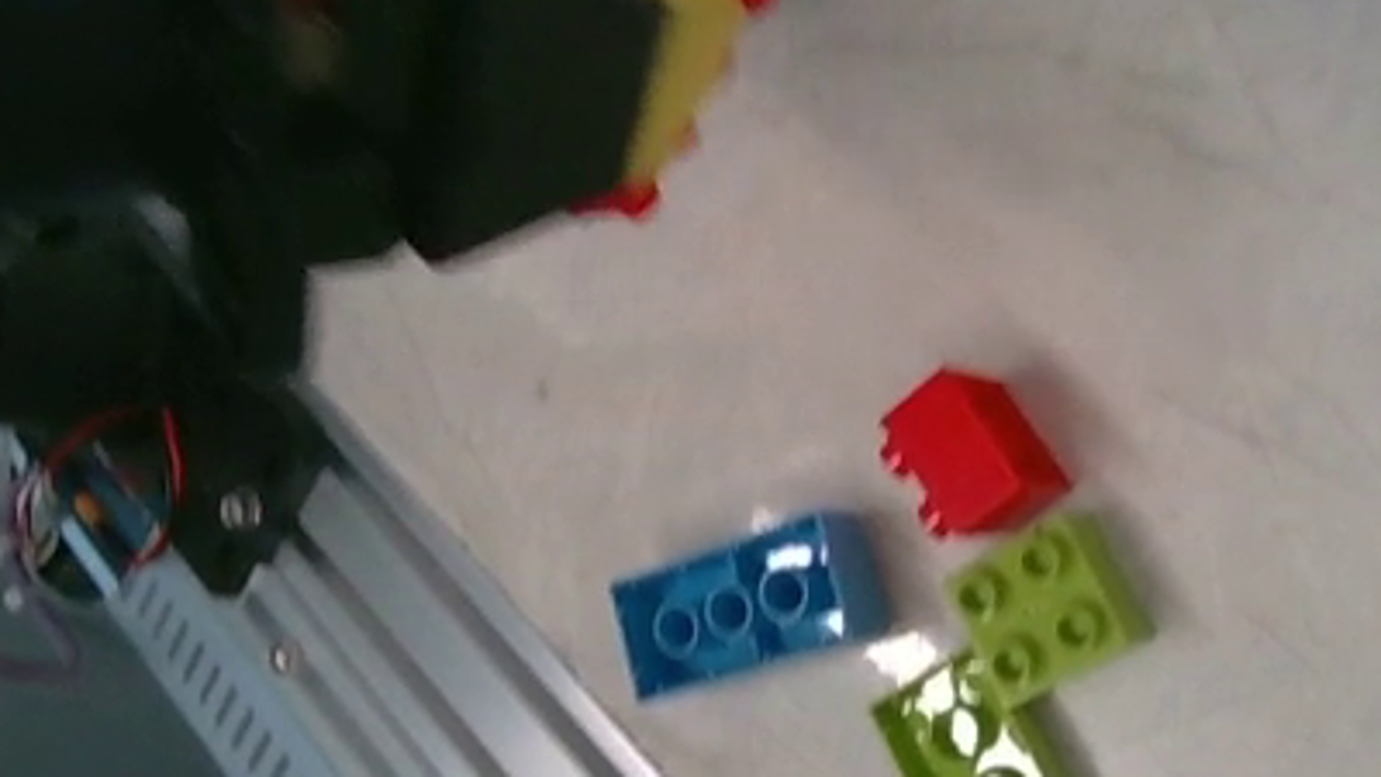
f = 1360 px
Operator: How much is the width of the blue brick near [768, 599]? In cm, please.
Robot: About 3.1 centimeters.
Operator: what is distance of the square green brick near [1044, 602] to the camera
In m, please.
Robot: About 0.285 meters.
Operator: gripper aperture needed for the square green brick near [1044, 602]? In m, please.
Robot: About 0.034 meters.
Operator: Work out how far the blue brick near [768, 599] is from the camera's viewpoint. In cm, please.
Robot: About 31.9 centimeters.
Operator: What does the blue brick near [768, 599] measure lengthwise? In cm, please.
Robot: About 6.6 centimeters.
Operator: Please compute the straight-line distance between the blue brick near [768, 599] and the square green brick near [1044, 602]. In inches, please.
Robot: About 2.6 inches.
